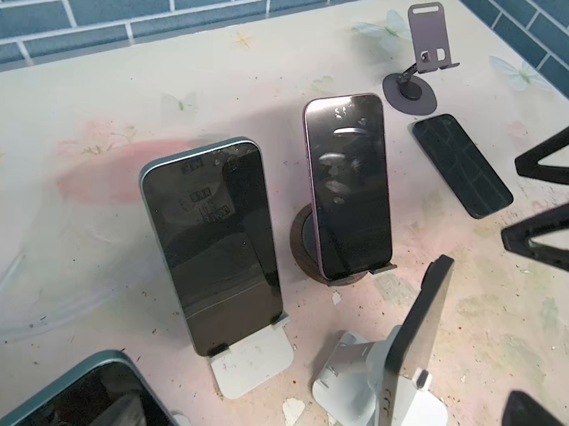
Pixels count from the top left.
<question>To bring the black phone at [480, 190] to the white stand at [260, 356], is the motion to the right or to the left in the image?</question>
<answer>Left</answer>
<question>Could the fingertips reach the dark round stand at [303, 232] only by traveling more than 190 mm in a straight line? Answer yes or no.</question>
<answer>Yes</answer>
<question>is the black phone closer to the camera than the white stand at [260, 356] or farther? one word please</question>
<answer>Farther</answer>
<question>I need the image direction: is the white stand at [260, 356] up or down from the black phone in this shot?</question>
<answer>Down</answer>
